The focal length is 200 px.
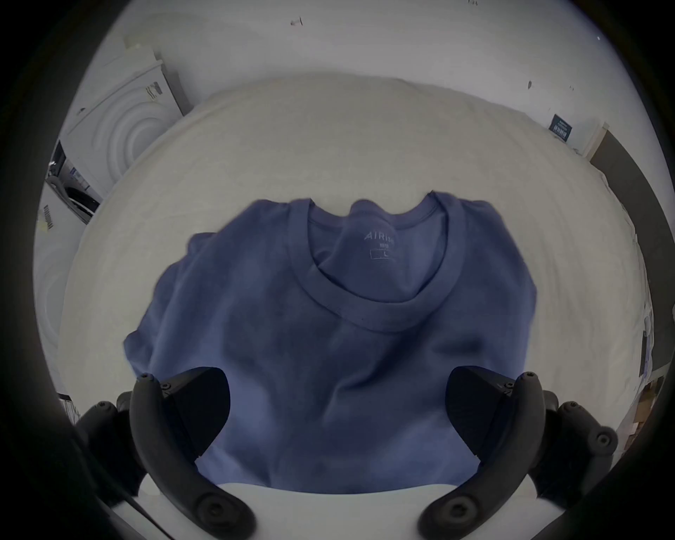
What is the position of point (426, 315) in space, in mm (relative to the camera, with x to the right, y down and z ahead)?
(58, 30, 121)

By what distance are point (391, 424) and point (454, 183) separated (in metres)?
0.241

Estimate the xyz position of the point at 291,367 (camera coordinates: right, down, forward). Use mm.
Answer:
(-30, 62, 115)

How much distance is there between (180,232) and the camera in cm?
18.6

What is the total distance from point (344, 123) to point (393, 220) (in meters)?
0.215

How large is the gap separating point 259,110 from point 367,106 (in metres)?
0.232

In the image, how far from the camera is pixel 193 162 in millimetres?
252

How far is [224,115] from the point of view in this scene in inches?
13.53

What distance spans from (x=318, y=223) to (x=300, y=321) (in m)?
0.079

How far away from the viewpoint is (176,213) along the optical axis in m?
0.200

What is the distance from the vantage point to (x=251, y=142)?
0.253 metres

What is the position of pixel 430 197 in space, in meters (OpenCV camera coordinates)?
(0.091, -0.073, 0.176)

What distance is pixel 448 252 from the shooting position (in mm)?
135

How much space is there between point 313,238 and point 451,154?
23.4 centimetres

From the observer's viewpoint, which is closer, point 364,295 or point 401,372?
point 401,372

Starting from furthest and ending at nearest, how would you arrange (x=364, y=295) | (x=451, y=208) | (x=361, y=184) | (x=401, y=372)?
(x=361, y=184)
(x=451, y=208)
(x=364, y=295)
(x=401, y=372)

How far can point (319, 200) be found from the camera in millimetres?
187

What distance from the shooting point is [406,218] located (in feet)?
0.537

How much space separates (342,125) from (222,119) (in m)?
0.327

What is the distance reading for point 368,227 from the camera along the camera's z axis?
14.9 cm

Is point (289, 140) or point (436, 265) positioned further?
point (289, 140)

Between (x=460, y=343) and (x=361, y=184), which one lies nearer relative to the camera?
(x=460, y=343)

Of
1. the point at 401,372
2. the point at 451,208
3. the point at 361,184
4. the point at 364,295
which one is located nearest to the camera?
the point at 401,372
